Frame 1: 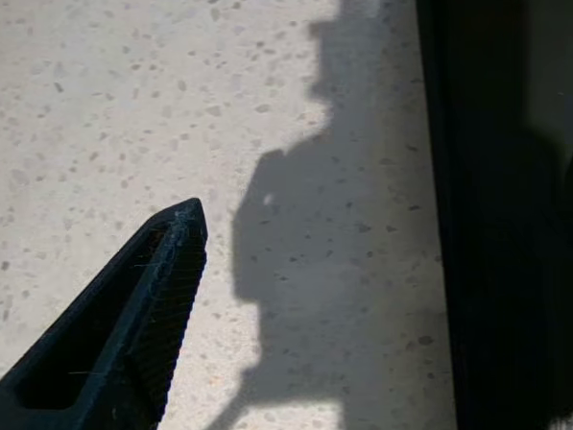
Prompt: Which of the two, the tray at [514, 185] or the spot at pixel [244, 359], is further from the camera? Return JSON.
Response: {"value": "spot at pixel [244, 359]"}

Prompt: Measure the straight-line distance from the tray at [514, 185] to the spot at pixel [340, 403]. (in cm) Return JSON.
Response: {"value_cm": 9.5}

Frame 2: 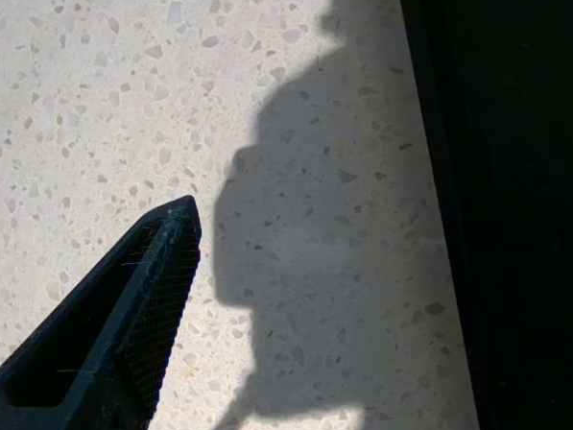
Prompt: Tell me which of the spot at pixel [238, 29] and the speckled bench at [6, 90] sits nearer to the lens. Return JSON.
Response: {"value": "spot at pixel [238, 29]"}

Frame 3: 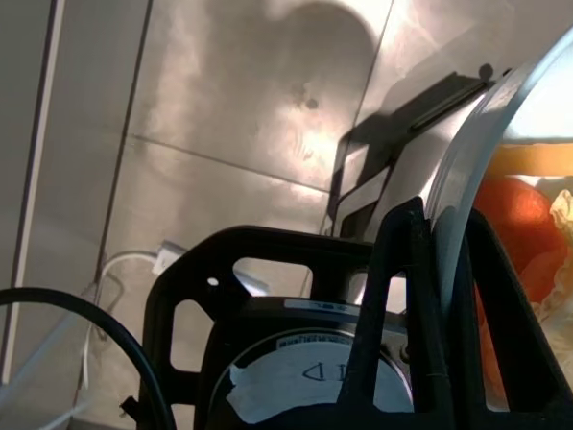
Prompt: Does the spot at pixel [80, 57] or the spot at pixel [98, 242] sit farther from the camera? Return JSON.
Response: {"value": "spot at pixel [98, 242]"}

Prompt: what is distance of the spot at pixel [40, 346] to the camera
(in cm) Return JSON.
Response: {"value_cm": 90.3}

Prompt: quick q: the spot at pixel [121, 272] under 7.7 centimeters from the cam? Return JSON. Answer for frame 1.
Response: {"value": false}

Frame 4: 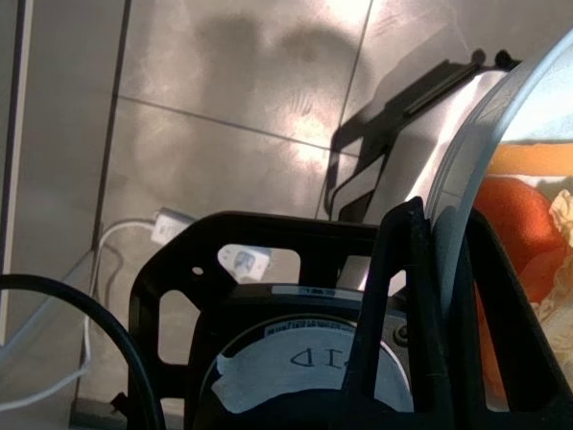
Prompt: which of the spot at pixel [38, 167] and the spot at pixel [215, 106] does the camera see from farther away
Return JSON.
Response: {"value": "spot at pixel [215, 106]"}

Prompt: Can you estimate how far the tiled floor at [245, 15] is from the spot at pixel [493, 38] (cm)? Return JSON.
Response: {"value_cm": 41.9}

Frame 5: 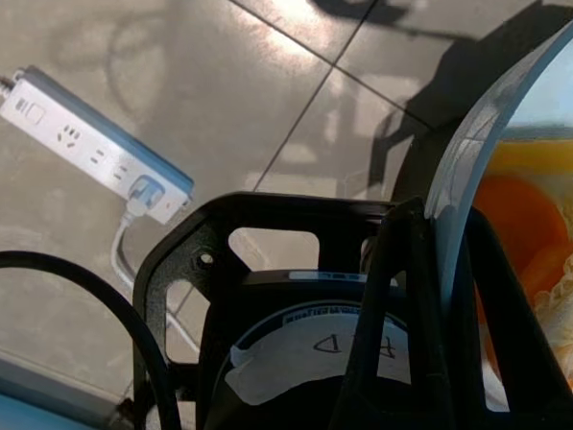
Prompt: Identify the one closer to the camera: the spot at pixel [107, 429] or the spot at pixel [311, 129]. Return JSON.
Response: {"value": "spot at pixel [311, 129]"}

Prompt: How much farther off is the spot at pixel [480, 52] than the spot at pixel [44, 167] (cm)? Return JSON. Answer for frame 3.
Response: {"value_cm": 29.7}

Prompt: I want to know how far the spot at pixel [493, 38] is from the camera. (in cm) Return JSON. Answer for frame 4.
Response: {"value_cm": 104.1}

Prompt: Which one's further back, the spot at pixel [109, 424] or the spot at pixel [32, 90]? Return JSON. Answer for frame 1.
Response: {"value": "spot at pixel [32, 90]"}

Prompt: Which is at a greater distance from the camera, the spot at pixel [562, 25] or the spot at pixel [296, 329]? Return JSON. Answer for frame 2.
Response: {"value": "spot at pixel [296, 329]"}

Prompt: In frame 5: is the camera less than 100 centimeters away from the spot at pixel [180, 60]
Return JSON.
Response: {"value": true}

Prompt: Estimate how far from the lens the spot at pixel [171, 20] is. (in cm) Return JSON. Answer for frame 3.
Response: {"value_cm": 107.1}

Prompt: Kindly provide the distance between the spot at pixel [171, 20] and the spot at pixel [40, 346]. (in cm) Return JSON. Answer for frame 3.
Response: {"value_cm": 54.9}

